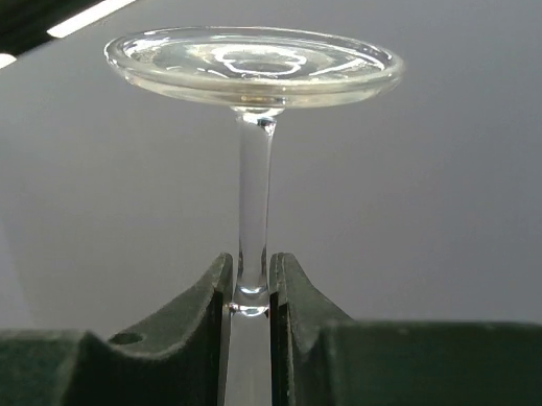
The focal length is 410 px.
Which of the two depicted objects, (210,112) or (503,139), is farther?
(210,112)

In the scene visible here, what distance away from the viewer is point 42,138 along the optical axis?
0.833 m

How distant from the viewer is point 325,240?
0.629 meters

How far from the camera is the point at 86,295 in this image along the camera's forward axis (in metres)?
0.862

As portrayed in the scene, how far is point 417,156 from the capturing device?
54.8 cm

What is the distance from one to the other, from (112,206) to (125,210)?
3.4cm

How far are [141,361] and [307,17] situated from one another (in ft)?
1.977

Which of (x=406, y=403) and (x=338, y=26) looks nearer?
(x=406, y=403)

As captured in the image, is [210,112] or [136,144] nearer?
[210,112]

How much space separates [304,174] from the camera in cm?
62.0

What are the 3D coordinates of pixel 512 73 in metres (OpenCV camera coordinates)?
(0.286, -0.154, 0.482)

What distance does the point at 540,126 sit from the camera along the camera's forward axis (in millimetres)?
484

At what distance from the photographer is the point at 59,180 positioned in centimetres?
83.5

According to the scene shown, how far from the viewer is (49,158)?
2.739 feet

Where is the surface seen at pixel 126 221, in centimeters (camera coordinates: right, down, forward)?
(-27.4, 3.6, 78.3)

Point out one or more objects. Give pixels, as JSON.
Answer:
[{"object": "clear wine glass", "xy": [253, 199]}]

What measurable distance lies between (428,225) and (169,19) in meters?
0.514

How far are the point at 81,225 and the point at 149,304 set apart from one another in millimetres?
213
